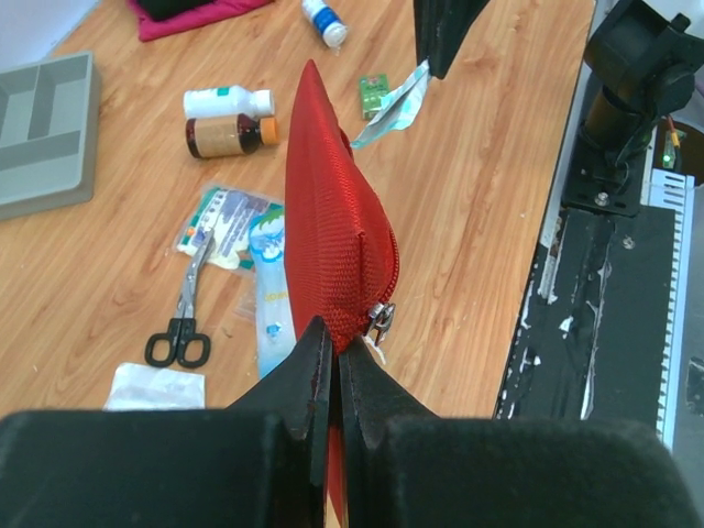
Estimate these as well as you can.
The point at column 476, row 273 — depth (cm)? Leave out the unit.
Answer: 45.5
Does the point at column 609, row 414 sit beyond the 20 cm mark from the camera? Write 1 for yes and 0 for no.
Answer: 1
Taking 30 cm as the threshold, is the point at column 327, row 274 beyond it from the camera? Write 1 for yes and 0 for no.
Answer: 0
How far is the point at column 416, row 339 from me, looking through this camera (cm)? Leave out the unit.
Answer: 42.8
